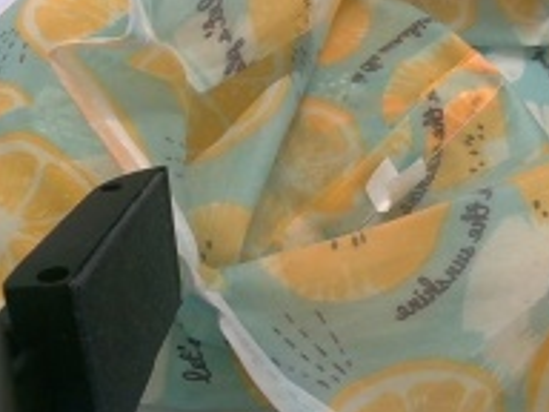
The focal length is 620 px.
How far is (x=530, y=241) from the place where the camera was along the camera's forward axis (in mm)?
123

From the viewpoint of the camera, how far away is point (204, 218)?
0.142 meters

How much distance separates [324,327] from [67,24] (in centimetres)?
11.0

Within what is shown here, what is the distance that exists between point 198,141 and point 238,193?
0.59 inches

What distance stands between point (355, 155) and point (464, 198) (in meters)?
0.037

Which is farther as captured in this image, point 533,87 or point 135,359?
point 533,87

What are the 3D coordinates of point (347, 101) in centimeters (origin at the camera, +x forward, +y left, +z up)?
(16.6, -2.0, 2.8)

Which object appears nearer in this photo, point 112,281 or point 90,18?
point 112,281

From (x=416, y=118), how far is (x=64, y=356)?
109 millimetres

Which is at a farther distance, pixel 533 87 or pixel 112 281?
pixel 533 87

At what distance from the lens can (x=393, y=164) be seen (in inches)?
6.00

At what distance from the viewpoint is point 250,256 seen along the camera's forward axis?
14.6 cm

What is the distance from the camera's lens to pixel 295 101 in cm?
15.7

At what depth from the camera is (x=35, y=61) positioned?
16.2 centimetres

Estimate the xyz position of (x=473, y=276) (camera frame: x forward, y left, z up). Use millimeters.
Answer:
(122, -40, -14)

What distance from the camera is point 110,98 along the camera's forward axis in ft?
0.398

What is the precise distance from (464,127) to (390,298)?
5.7 centimetres

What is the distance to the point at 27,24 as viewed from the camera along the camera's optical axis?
169 millimetres

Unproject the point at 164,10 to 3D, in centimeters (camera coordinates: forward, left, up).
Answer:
(13.5, 2.3, 4.1)

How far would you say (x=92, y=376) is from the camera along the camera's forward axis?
75 mm

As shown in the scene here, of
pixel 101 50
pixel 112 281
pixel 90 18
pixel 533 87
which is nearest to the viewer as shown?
pixel 112 281

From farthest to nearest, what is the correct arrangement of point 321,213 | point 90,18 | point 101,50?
point 90,18, point 321,213, point 101,50
